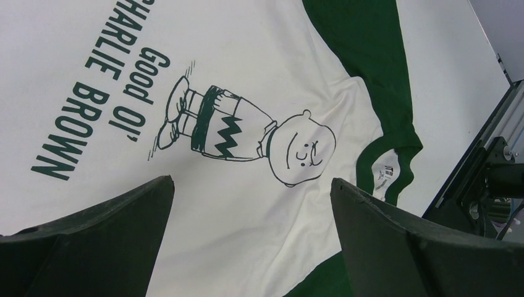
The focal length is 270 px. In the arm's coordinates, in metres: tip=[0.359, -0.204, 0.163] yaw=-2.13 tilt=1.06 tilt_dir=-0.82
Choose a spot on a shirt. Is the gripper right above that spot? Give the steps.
Shirt: at (259, 61)
Spot straight below the gripper: (199, 183)
Offset right in the picture ≈ 0.069 m
Offset up in the picture ≈ 0.150 m
Picture right, in the arm's axes = (cos(yaw), sin(yaw)) = (cos(-2.13), sin(-2.13)) = (-0.531, -0.848)
Picture up, in the arm's axes = (-sin(yaw), cos(yaw)) = (0.848, -0.531)
Move = offset right × picture right + offset up × picture up = 0.069 × (-0.531, -0.848) + 0.150 × (0.848, -0.531) = (0.091, -0.138) m
Target = tip + move = (0.359, -0.204) + (0.091, -0.138) = (0.450, -0.342) m
Length of the move = √(0.091² + (-0.138)²) = 0.165 m
Lined up (within 0.02 m)? 0.165 ≥ 0.02, so no
